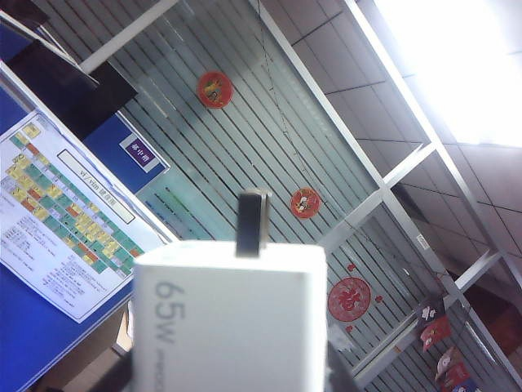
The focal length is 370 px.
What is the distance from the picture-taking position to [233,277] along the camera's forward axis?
83mm

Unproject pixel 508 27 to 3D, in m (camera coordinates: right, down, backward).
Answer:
(1.050, -0.741, -1.614)

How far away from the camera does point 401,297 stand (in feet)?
7.329

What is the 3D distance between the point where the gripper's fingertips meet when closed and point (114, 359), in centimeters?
158.5

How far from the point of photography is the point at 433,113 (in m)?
2.432

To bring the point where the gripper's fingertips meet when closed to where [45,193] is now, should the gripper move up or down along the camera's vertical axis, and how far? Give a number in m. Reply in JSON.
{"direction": "up", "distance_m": 0.043}

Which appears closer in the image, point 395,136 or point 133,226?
point 133,226

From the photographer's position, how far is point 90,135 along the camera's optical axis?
5.289ft

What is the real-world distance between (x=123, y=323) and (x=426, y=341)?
5.482 feet

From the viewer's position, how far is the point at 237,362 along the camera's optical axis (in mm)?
83

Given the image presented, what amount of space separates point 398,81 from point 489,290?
2.347 meters

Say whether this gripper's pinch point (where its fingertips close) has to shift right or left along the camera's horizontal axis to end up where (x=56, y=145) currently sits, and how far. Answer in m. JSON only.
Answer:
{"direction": "left", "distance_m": 0.309}

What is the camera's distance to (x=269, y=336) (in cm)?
8.2

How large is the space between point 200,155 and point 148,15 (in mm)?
657

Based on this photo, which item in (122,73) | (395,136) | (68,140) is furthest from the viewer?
(395,136)

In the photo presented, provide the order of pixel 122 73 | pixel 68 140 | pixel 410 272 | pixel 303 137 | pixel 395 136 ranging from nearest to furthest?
pixel 68 140, pixel 122 73, pixel 303 137, pixel 410 272, pixel 395 136

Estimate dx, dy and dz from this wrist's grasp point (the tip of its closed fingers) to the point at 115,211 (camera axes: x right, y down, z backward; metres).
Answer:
(-0.236, -0.015, -0.502)

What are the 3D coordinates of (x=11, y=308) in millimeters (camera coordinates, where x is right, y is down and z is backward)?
(-405, 177, -586)

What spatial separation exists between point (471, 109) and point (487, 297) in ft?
6.180

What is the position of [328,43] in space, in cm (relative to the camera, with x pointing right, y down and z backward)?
(45.0, -114.4, -277.6)

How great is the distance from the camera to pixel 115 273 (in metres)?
0.612

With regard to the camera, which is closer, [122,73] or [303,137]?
[122,73]

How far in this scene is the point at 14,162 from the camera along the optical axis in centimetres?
54.9

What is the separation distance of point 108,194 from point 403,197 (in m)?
3.421

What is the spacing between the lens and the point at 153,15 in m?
1.655

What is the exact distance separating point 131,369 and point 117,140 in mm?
1708

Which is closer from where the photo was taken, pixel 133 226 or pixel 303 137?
pixel 133 226
